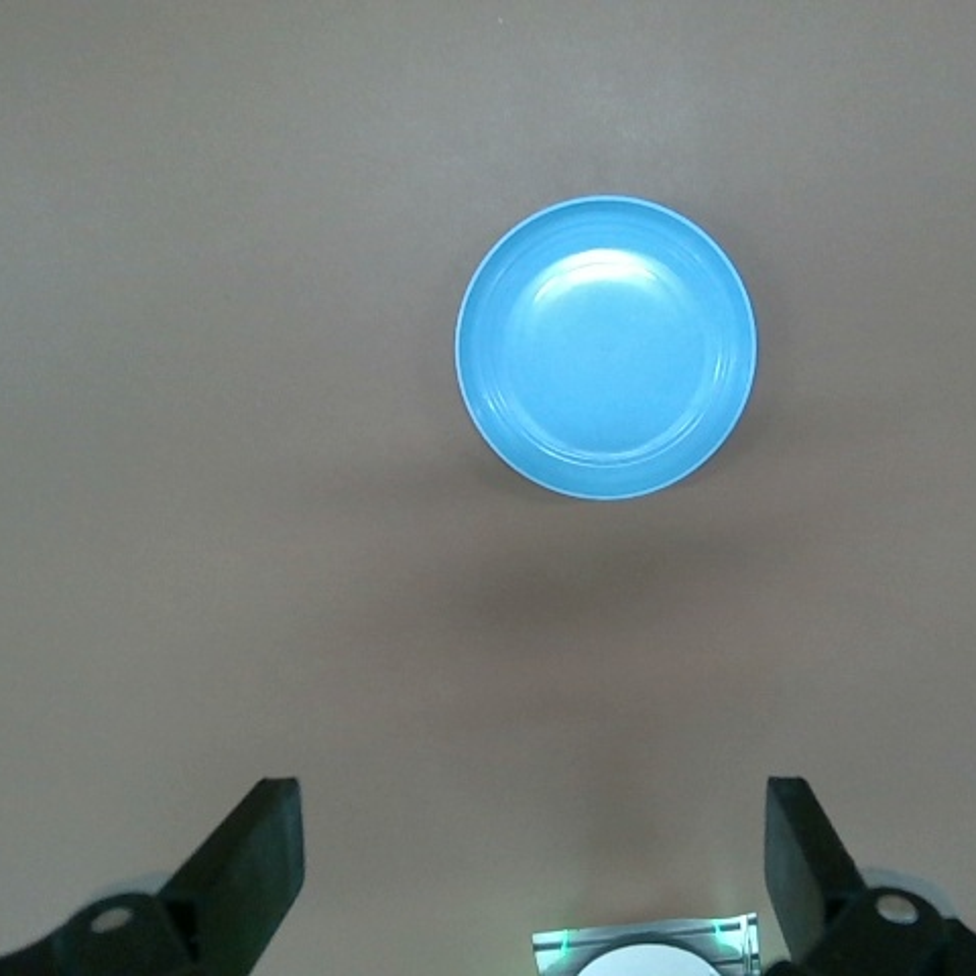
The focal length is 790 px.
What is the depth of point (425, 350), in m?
0.538
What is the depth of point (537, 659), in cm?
60.1
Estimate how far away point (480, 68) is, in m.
0.490
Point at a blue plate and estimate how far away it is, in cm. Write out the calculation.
Pixel: (604, 324)
Opposite edges: (605, 198), (605, 499)
Span in pixels = 499 - 198 = 301 px
True span ≈ 19.7 cm
Depth = focal length × true span / span in pixels = 790 × 19.7 / 301 = 51.7 cm
